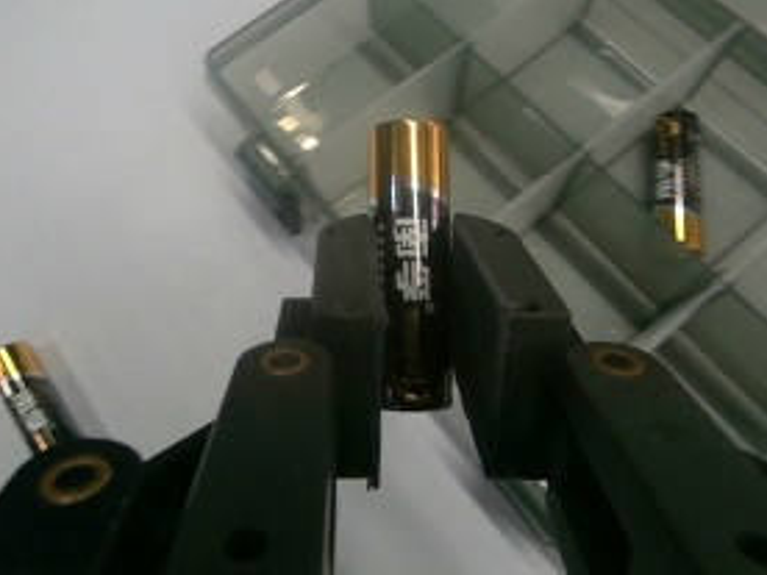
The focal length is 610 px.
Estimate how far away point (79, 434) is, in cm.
18.8
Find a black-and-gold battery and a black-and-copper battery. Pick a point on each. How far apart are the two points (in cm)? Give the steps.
Black-and-gold battery: at (15, 365), depth ≈ 19.0 cm
Black-and-copper battery: at (676, 206), depth ≈ 18.8 cm
Gap across the image ≈ 21.4 cm
Depth gap = 19.0 - 18.8 = 0.2 cm
Total distance = √(gap across the image² + depth gap²) = √(21.4² + 0.2²) = 21.4 cm
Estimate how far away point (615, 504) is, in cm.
5.5
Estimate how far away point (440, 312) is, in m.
0.096
